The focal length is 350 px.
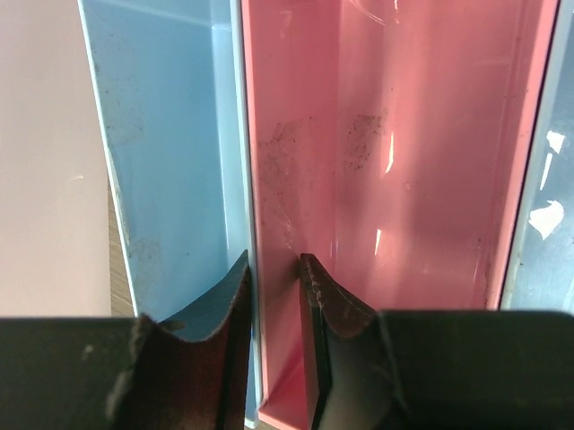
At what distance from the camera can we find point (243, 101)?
11.2 centimetres

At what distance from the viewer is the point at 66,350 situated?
1.24 inches

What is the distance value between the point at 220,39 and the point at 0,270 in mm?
227

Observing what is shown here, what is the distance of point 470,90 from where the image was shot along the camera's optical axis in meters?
0.136

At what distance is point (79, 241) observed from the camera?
0.296 metres

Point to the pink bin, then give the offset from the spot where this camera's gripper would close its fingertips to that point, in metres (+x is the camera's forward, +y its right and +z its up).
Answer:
(404,134), offset (0.002, 0.053, 0.054)

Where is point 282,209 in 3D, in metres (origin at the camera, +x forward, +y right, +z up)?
(0.133, -0.002, 0.003)

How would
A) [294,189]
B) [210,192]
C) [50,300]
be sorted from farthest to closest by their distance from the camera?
[50,300]
[210,192]
[294,189]

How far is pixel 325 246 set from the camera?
172 millimetres

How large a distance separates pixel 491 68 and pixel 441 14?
0.028 metres

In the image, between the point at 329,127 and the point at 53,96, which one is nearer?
the point at 329,127

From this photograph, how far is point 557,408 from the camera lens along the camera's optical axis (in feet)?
0.097

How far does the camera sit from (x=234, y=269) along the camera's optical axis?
0.125 metres

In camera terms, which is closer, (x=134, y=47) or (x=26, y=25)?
(x=134, y=47)

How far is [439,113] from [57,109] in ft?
0.809

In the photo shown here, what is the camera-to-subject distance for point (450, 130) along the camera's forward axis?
143 millimetres

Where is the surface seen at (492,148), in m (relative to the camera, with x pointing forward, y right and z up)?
(0.137, 0.081, 0.027)

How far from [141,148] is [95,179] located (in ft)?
0.489
